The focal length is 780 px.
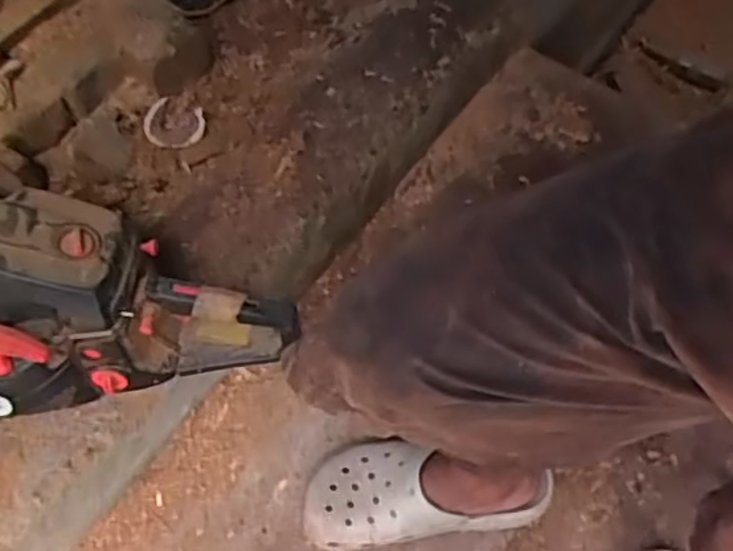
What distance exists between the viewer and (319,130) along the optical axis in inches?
40.83

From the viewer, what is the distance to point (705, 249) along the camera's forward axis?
397 millimetres

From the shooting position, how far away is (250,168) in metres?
1.007

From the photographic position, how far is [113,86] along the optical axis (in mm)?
1078

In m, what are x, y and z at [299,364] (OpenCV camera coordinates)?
(-0.045, 0.060, 0.525)

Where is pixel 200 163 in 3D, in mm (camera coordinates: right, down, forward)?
(-218, -147, 1027)

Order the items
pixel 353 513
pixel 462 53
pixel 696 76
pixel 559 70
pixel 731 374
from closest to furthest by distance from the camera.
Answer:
pixel 731 374 < pixel 353 513 < pixel 462 53 < pixel 559 70 < pixel 696 76

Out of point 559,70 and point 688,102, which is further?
point 688,102

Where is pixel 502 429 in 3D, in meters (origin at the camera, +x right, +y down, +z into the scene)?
(0.090, 0.102, 0.518)

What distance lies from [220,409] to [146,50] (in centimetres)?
50.1

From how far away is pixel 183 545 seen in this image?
89.2 centimetres

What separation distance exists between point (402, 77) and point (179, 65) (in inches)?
12.36

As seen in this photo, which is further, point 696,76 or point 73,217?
point 696,76

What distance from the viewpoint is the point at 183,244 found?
935 mm

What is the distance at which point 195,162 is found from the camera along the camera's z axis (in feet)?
3.396

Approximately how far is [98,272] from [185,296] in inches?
3.56

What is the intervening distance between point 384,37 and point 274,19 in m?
0.191

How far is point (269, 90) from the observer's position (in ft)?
3.612

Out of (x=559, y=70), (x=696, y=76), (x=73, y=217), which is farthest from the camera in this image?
(x=696, y=76)

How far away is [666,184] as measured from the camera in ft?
1.343

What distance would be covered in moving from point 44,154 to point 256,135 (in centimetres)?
28.1

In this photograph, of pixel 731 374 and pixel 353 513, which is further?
pixel 353 513

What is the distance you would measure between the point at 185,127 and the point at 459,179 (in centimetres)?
41.1
